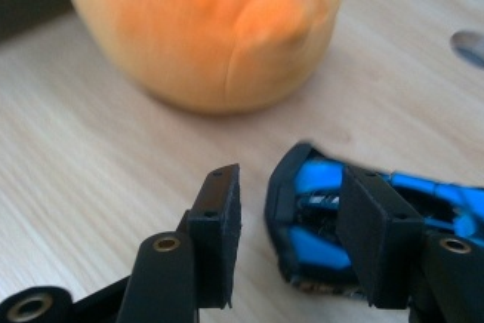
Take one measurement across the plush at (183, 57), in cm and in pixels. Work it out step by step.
Real span ≈ 12.4 cm
Opposite edges: (108, 57), (321, 57)
Span in pixels = 321 - 108 = 213 px
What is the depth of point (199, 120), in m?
0.20
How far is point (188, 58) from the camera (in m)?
0.15
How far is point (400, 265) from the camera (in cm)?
7.4
